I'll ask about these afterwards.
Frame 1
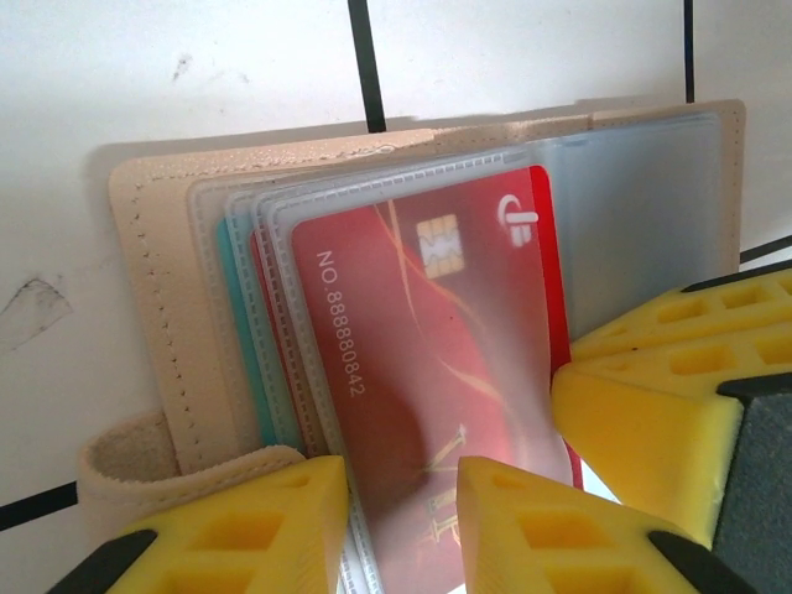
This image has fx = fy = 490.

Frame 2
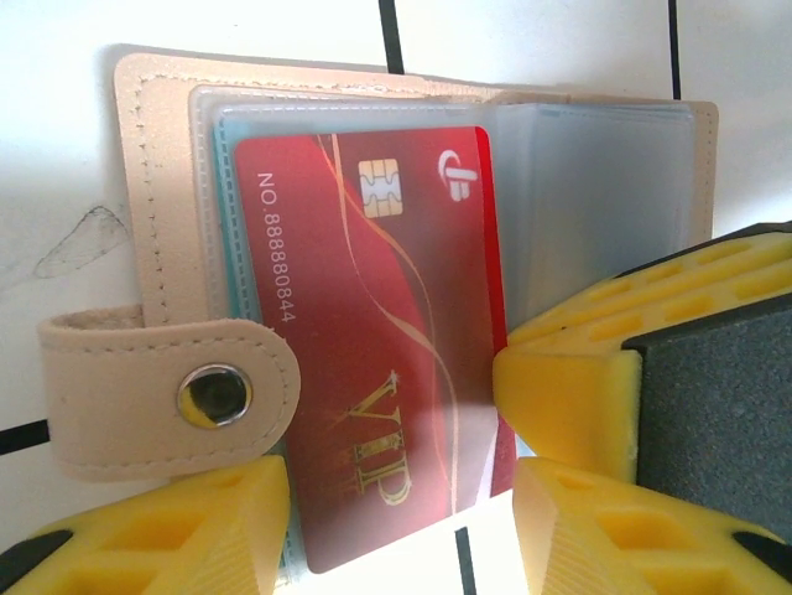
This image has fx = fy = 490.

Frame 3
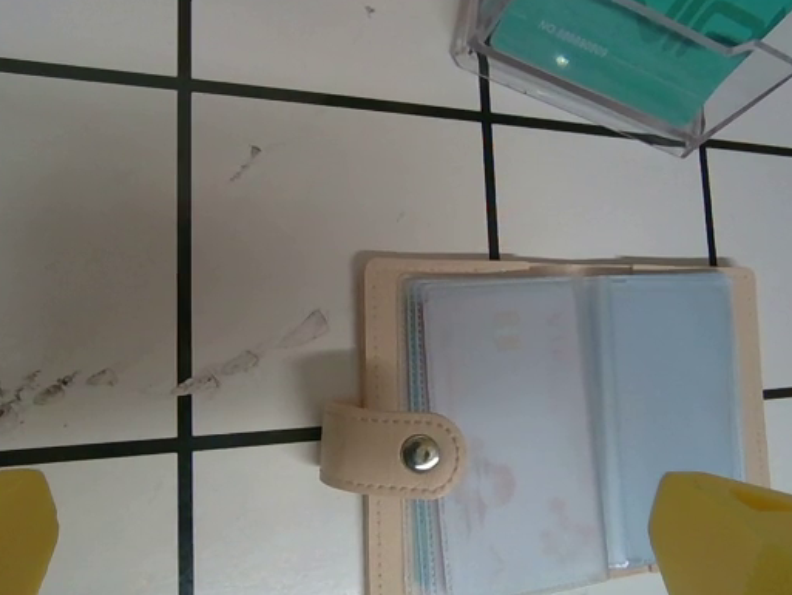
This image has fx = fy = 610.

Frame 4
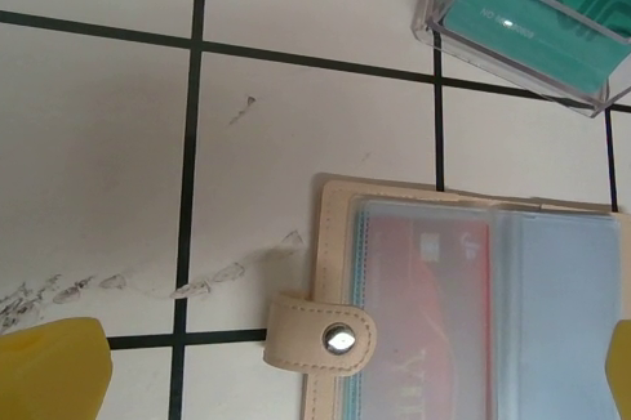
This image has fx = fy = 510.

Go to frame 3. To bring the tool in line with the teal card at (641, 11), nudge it right.
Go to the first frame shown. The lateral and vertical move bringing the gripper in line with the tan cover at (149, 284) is 41 mm left and 40 mm up.
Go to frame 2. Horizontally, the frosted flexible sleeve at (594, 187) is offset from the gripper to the right.
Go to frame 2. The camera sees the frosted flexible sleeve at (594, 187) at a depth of 124 mm.
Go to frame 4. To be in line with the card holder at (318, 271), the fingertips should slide 14 mm left.
